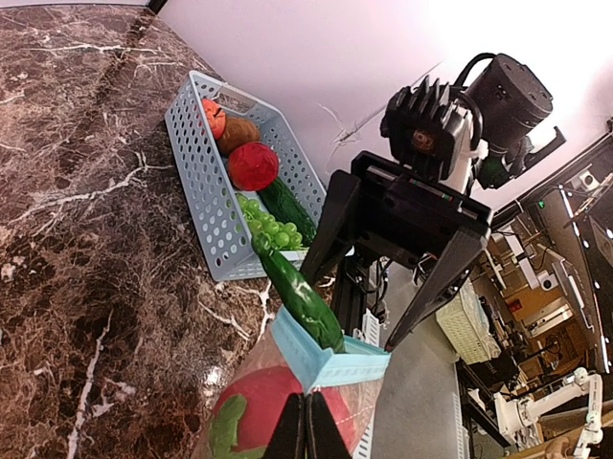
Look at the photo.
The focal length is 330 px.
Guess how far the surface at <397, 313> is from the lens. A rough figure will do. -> I'd say 68 centimeters.
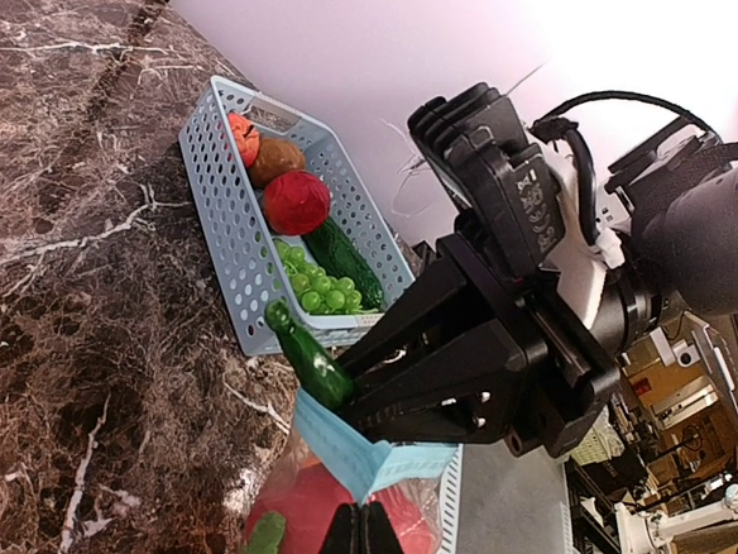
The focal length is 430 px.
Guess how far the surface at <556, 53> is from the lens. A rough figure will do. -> I'd say 62 centimeters.
